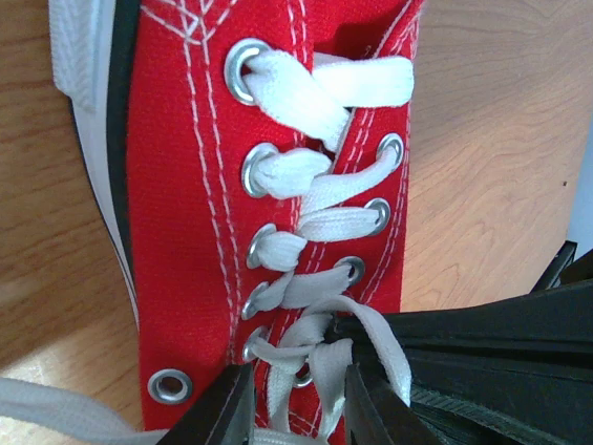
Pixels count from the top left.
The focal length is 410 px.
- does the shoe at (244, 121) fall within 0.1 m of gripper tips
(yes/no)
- Yes.
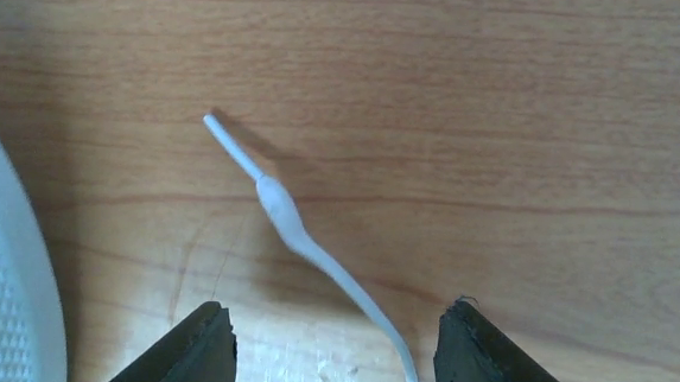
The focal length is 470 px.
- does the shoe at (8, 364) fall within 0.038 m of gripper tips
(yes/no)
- No.
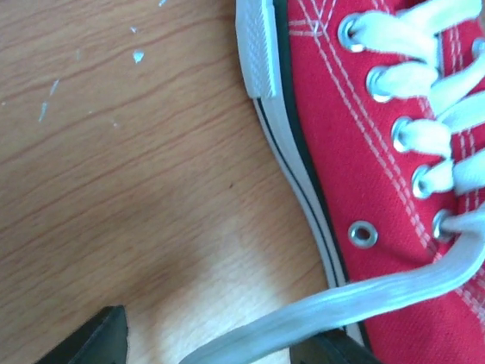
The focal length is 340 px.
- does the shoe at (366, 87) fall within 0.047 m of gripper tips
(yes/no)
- No.
